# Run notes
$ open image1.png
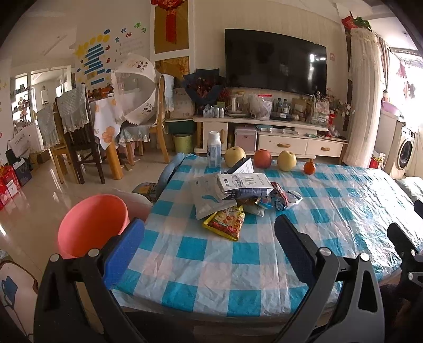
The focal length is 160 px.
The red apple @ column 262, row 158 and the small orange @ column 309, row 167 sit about 20.1 cm from each other.
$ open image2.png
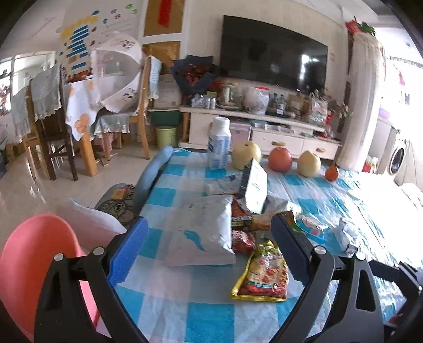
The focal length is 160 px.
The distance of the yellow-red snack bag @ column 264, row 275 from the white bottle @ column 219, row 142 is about 30.9 cm.
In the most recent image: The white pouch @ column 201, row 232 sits 20.8 cm from the camera.
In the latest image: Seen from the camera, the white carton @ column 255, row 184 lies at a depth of 30.5 cm.
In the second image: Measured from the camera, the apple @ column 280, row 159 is 43.0 cm away.
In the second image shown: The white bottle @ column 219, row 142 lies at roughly 39.5 cm from the camera.
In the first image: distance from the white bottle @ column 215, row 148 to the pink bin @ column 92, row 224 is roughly 48.4 cm
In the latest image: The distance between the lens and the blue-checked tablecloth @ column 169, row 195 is 32.8 cm.
